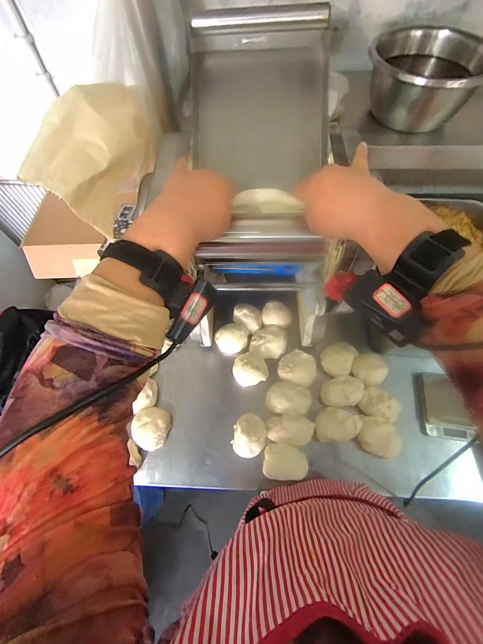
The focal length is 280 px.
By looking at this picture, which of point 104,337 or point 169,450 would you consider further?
point 169,450

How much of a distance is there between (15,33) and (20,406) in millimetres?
809

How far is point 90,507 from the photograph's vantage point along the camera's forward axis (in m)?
0.176

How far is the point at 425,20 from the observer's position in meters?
0.534

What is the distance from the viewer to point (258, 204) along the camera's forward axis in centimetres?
38.1

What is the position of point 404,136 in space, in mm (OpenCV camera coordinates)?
(299, -339, 515)

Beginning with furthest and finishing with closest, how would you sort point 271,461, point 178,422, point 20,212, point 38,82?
1. point 20,212
2. point 38,82
3. point 178,422
4. point 271,461

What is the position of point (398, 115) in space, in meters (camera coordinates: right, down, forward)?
(0.273, -0.358, 0.488)

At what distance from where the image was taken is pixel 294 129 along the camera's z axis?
409 millimetres

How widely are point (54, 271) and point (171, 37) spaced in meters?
0.540

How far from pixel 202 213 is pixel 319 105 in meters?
0.283

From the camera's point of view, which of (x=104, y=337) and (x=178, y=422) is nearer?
(x=104, y=337)

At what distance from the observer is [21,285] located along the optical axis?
45.61 inches

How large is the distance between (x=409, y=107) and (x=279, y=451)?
63.5 cm

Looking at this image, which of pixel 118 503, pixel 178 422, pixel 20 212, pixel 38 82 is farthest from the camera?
pixel 20 212

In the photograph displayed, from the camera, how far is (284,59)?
404mm

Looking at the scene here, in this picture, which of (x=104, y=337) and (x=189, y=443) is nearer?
(x=104, y=337)

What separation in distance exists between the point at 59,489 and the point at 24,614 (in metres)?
0.054

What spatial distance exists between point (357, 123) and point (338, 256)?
0.366m

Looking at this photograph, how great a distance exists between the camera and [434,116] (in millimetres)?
480

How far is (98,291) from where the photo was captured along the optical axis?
220 millimetres

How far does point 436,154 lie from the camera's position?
0.501m

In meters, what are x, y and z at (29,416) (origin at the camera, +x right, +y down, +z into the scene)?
(-0.145, 0.065, 0.193)
